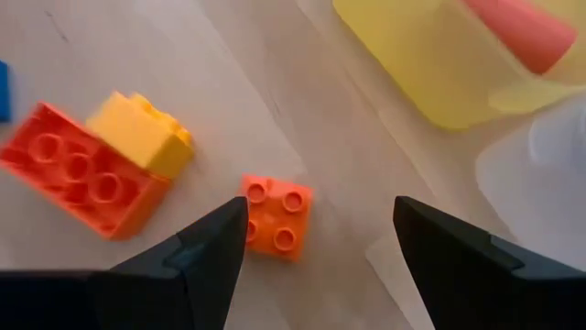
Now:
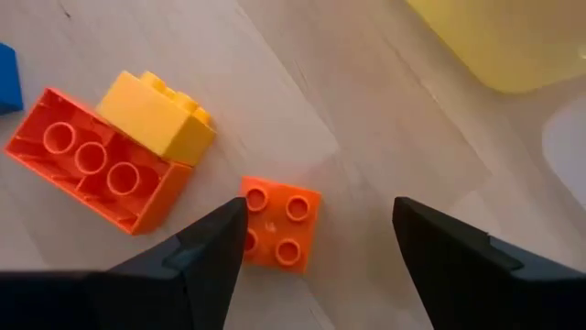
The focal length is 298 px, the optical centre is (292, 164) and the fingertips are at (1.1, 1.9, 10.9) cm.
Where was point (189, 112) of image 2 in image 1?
[172, 131]
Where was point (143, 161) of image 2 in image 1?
[125, 173]
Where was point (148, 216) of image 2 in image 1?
[127, 224]
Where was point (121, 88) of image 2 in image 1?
[111, 106]
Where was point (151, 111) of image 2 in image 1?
[137, 128]
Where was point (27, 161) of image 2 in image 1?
[15, 169]
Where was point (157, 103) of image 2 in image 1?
[144, 121]
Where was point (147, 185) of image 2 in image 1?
[128, 195]
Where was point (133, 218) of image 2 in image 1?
[112, 225]
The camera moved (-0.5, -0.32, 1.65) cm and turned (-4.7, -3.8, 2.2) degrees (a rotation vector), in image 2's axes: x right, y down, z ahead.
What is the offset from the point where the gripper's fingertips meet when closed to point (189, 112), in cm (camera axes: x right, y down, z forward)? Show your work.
Same point in image 1: (172, 131)
Lens distortion: small
With the camera's turn undone = (172, 131) rotated by (4.7, 3.8, -2.2) degrees = (192, 111)
Shift in x = 192 - 189 = 3 px, too small to triangulate
Estimated depth ≈ 10.8 cm
Right of the camera = (x - centre x) · depth / focal length = (189 - 292) · 10.8 / 298 = -3.7 cm
Down from the camera = (y - centre y) · depth / focal length = (112 - 164) · 10.8 / 298 = -1.9 cm
From the fingertips = (right, down, depth) - fingertips = (-3.7, -1.9, 10.8) - (1.1, 1.9, 10.9) = (-4.8, -3.8, -0.1) cm
Between the fingers? no
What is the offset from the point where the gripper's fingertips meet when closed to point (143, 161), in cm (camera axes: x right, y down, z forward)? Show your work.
Same point in image 1: (125, 173)
Lens distortion: small
With the camera's turn undone = (125, 173) rotated by (4.7, 3.8, -2.2) degrees = (150, 154)
Shift in x = 150 - 143 = 7 px, too small to triangulate
Estimated depth ≈ 12.1 cm
Right of the camera = (x - centre x) · depth / focal length = (143 - 292) · 12.1 / 298 = -6.0 cm
Down from the camera = (y - centre y) · depth / focal length = (161 - 164) · 12.1 / 298 = -0.1 cm
From the fingertips = (right, down, depth) - fingertips = (-6.0, -0.1, 12.1) - (1.1, 1.9, 10.9) = (-7.1, -2.0, 1.2) cm
Between the fingers? no
